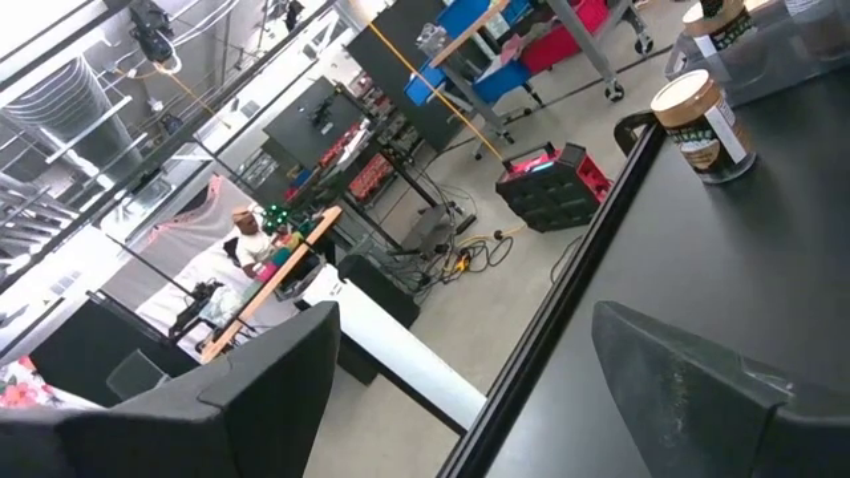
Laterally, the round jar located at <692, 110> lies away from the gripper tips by 25cm right.
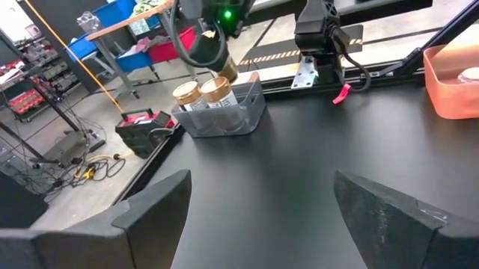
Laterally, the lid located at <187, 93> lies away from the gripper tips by 13cm left.
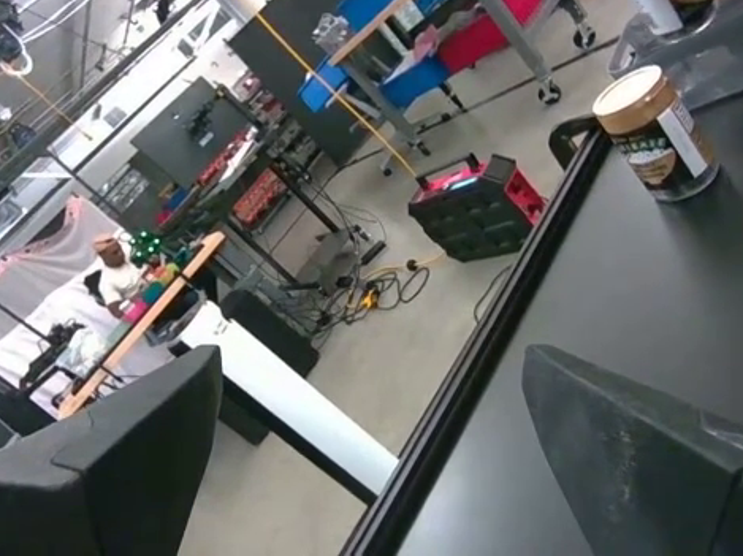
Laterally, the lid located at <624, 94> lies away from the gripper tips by 24cm right.
